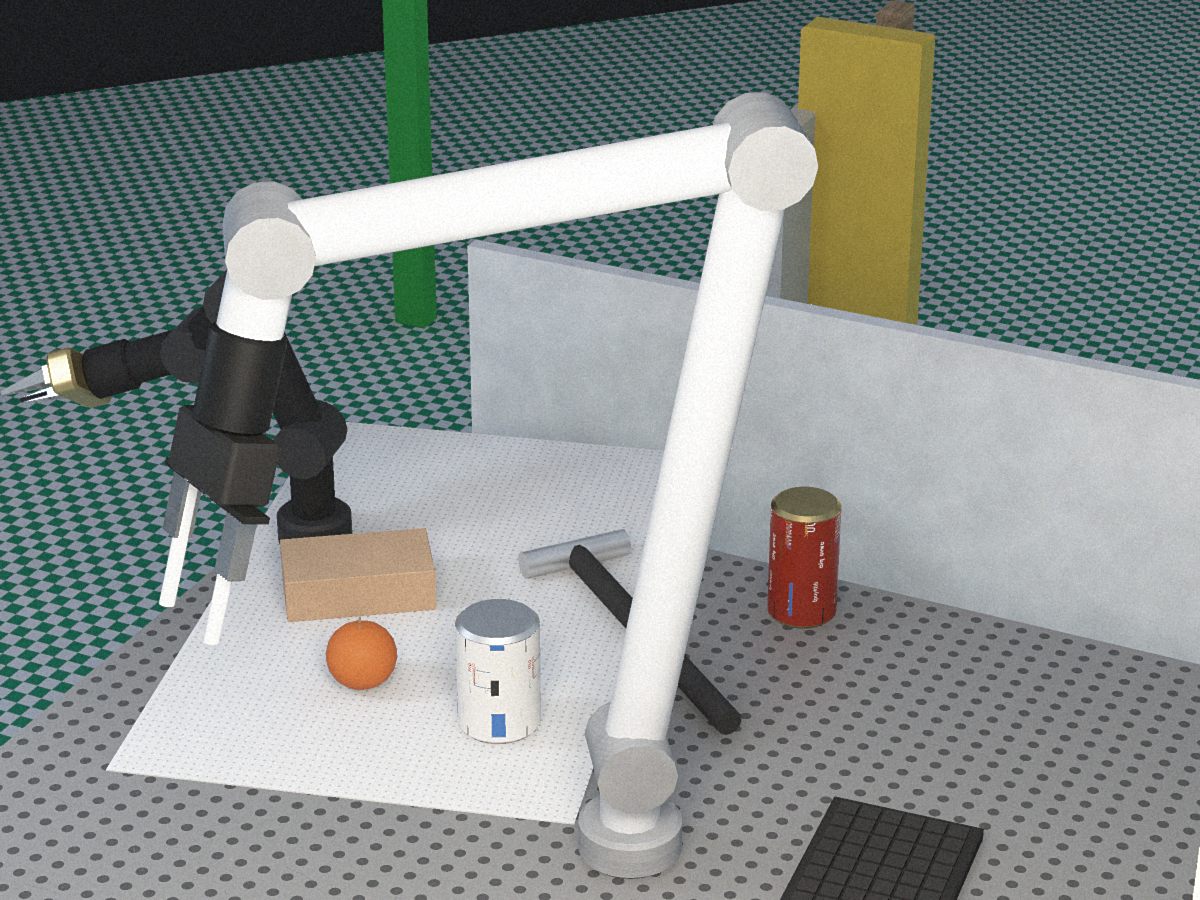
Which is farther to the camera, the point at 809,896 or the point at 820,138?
the point at 820,138

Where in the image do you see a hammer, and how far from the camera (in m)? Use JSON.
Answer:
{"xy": [619, 603], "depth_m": 2.516}

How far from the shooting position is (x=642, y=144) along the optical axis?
1928 millimetres

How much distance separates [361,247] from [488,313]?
3.599 feet

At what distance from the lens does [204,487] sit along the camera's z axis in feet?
6.533

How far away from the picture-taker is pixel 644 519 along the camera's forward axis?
270.7 cm

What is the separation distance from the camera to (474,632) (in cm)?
230.6

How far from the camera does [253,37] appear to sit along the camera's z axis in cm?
574.9

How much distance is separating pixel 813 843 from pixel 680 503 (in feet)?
1.133

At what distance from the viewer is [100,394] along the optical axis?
266.0 centimetres

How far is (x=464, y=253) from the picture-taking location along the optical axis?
16.061 ft

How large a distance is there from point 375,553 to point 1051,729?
663 mm

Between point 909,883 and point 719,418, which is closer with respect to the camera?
point 719,418

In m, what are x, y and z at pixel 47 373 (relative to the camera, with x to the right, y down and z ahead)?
(-0.547, -0.076, 2.631)

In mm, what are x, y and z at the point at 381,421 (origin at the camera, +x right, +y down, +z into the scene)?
(-353, -46, 4298)

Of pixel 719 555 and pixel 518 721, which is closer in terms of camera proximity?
pixel 518 721

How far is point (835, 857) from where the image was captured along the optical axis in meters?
2.182

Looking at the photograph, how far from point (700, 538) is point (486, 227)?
0.998 ft
